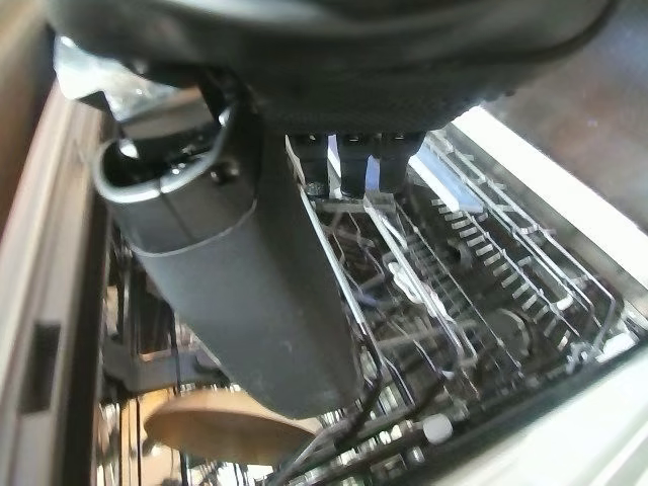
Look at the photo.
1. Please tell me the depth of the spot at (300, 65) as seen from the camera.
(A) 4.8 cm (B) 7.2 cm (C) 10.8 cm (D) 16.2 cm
A
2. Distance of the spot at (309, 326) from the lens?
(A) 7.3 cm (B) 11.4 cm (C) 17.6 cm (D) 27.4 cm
A
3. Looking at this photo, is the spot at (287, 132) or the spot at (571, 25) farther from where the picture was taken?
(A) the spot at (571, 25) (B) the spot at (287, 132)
B
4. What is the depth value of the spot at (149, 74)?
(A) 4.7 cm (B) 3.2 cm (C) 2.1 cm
A
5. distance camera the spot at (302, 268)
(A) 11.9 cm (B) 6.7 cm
B
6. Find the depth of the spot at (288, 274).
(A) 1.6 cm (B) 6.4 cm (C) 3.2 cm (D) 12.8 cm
B
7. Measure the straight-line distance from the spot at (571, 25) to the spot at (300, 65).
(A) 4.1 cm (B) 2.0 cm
A
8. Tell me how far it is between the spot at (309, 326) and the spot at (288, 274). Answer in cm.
1.7 cm
